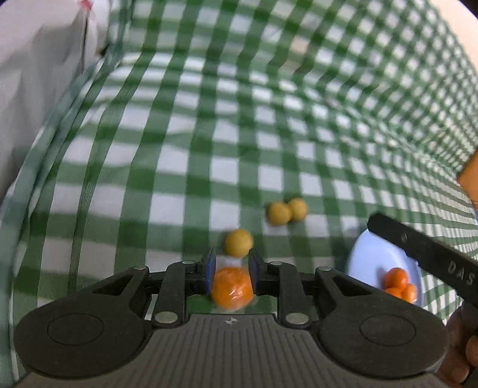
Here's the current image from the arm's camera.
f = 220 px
In the frame, is the single yellow fruit at (239, 242) to the right or to the left of the pale blue round plate at (373, 259)?
left
hey, in this photo is the round orange fruit at (232, 287) on the left or right side of the pale blue round plate at (373, 259)?
left
Destination is the pale blue round plate at (373, 259). Moving the round orange fruit at (232, 287) there: closer to the camera or farther from the camera?
farther
